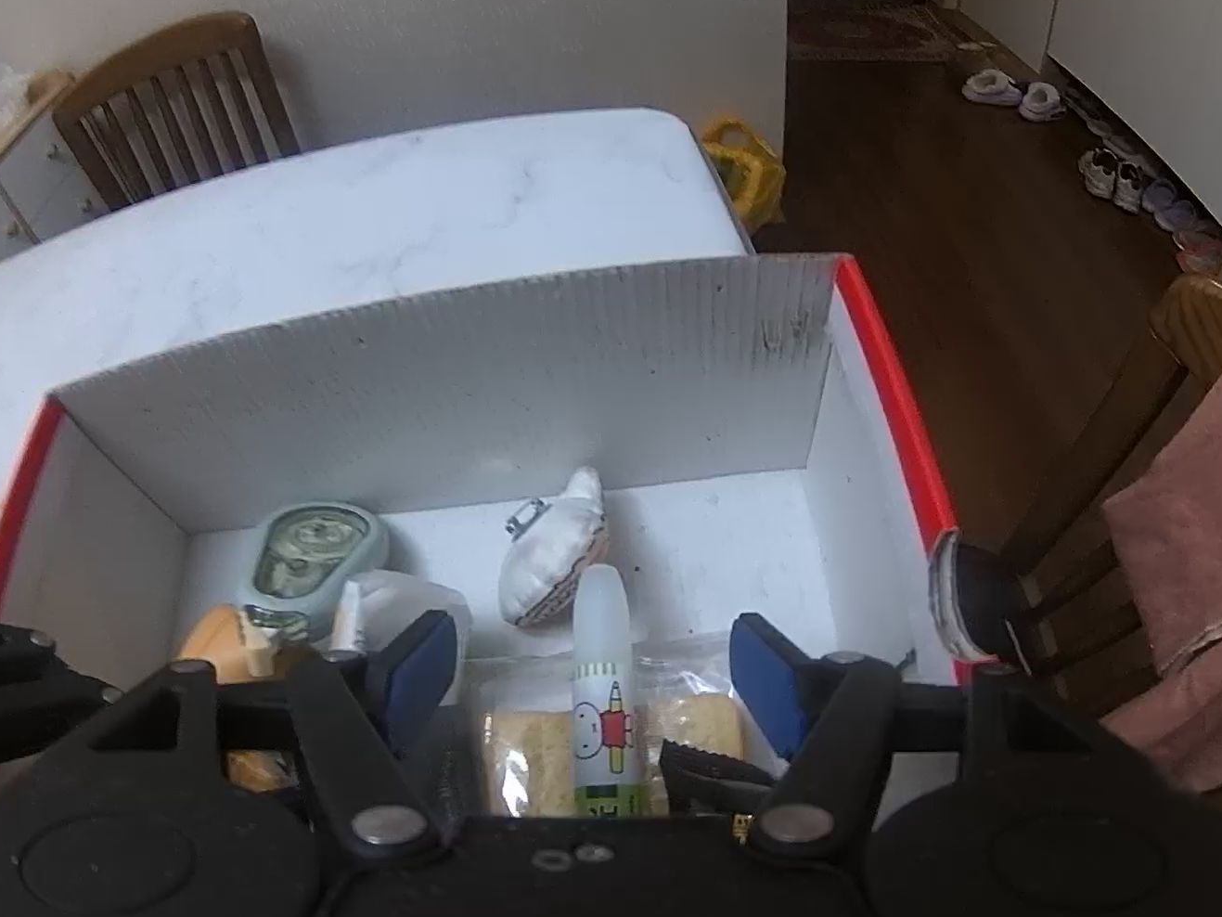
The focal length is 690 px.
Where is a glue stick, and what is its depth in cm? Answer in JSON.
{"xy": [602, 694], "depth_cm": 18.4}
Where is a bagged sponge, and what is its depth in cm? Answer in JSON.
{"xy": [519, 768], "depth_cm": 19.4}
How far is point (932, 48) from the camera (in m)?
1.968
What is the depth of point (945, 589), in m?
0.134
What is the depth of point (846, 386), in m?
0.192
